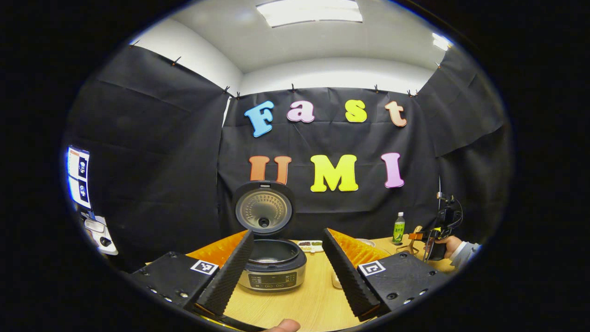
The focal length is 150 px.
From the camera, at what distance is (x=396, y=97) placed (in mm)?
1045

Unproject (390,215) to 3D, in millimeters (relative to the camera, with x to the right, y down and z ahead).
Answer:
(726, 426, 896)

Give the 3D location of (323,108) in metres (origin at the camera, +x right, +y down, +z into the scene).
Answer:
(0.241, -0.542, 1.137)

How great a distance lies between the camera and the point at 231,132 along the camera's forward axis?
1122 millimetres

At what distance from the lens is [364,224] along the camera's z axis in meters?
0.93

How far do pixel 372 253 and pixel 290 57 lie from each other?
2.50 metres

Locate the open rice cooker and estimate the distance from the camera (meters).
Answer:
(272, 263), 0.283 meters

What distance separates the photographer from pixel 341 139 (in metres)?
1.09

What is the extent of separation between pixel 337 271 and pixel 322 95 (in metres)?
1.35

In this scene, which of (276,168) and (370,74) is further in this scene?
(370,74)

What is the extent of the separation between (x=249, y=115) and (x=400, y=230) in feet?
4.76

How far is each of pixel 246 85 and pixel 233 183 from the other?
1.67m

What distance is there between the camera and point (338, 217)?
37.85 inches

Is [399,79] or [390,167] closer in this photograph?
[390,167]

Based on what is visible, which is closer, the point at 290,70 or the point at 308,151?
the point at 308,151

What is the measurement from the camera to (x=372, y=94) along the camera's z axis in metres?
1.11

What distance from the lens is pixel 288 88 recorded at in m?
1.20

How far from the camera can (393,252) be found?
1.657 feet
